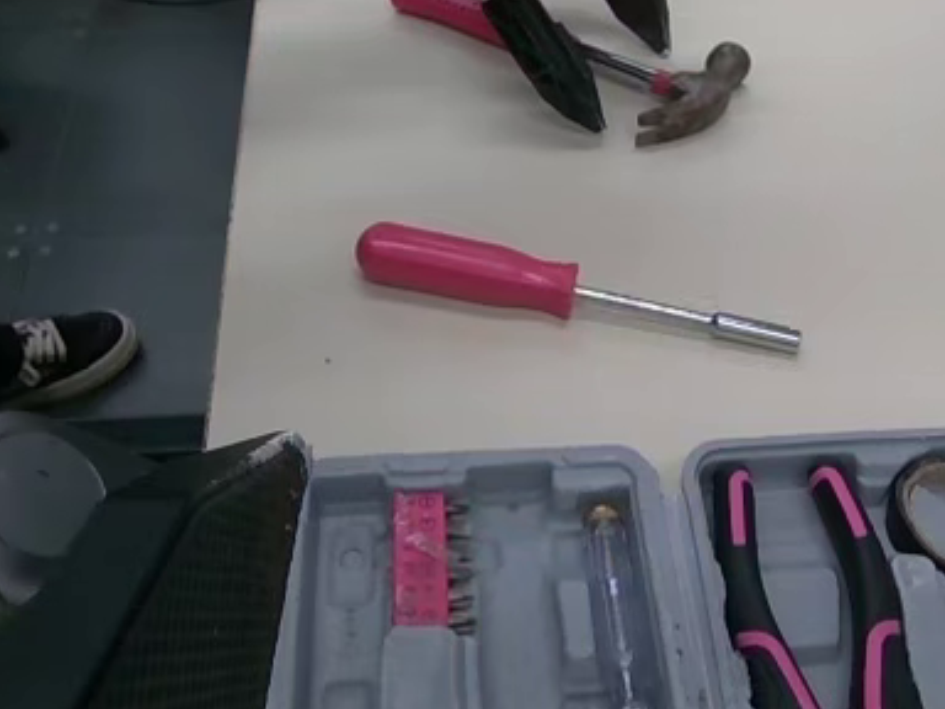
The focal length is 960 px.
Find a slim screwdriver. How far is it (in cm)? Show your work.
Location: (399, 257)
Edge pixels: (357, 247), (800, 338)
Span in pixels = √((800 - 357)² + (338 - 247)²) = 452 px
Actual span ≈ 17.2 cm
Depth = focal length × actual span / span in pixels = 960 × 17.2 / 452 = 36.5 cm
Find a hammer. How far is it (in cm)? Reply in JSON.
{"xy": [695, 97], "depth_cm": 42.9}
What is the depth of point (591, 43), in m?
0.472
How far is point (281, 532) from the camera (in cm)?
9.4
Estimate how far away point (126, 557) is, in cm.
6.7
